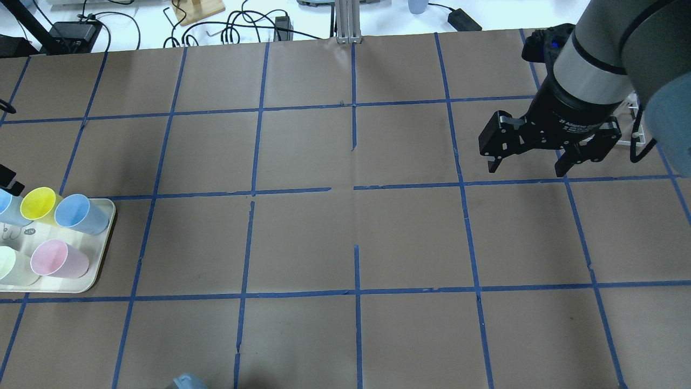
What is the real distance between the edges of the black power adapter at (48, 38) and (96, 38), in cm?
14.1
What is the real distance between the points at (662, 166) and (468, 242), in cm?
49.5
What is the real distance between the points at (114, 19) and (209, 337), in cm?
115.0
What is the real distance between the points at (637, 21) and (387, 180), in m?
0.640
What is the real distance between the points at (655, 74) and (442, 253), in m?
0.598
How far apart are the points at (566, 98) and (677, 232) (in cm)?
67.4
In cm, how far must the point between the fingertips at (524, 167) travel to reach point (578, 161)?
6.7
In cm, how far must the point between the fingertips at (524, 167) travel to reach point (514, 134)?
7.4
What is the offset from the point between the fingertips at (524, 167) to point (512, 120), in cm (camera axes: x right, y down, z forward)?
-5.4, -4.9, -8.5
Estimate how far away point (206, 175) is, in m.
0.922
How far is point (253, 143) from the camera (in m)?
0.951
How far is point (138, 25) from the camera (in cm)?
126.9
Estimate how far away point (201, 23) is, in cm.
123.6
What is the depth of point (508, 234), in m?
0.818
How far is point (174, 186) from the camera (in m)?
0.911
